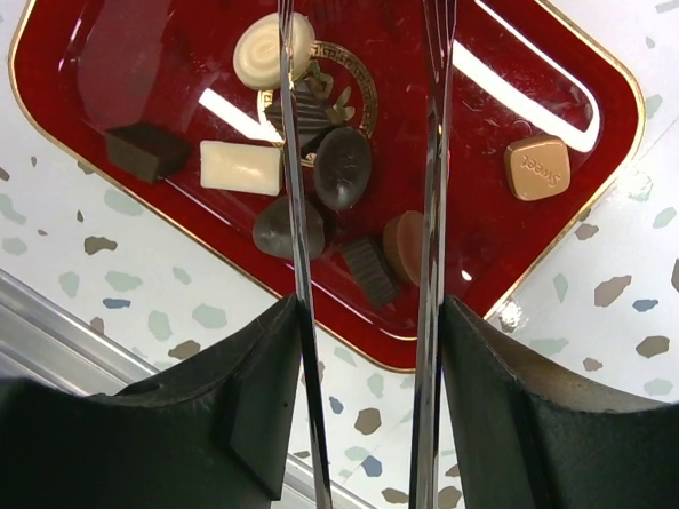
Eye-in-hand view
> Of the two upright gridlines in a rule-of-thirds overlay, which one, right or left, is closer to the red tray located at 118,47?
left
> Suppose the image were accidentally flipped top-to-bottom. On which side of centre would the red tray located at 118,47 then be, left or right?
left
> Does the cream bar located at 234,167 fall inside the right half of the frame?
no
